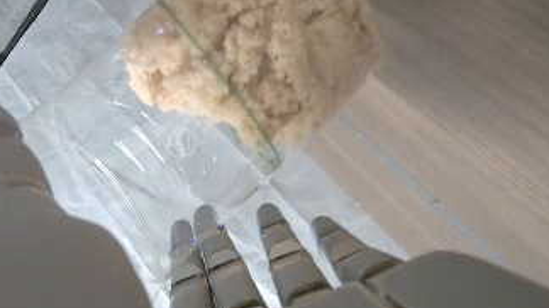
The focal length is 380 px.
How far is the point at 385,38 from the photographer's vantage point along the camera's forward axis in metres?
0.21

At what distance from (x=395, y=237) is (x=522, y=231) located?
31.9cm

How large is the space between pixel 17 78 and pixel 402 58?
864 mm

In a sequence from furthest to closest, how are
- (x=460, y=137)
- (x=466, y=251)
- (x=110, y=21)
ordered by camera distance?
(x=110, y=21) → (x=466, y=251) → (x=460, y=137)

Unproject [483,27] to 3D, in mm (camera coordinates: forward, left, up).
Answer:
(157, -67, 37)

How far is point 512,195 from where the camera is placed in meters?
0.23

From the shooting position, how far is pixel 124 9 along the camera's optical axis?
2.518 feet

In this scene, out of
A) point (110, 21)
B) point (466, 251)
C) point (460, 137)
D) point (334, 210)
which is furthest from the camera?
point (110, 21)

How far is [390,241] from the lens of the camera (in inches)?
22.84

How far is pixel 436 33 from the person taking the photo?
0.585 feet

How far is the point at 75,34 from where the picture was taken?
30.59 inches

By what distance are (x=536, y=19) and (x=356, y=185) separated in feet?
1.24

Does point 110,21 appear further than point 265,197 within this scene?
Yes

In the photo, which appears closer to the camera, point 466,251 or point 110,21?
point 466,251

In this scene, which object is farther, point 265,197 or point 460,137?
point 265,197

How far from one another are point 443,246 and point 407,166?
0.400 ft

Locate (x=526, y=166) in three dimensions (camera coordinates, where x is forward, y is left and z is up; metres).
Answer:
(0.199, -0.106, -0.008)

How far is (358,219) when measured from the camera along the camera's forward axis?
593 millimetres

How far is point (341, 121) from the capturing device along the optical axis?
0.37m

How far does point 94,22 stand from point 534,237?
31.55 inches

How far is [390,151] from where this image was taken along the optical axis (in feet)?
1.05

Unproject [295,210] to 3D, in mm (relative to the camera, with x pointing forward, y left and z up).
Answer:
(606, -28, -83)

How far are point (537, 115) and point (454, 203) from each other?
0.14 metres
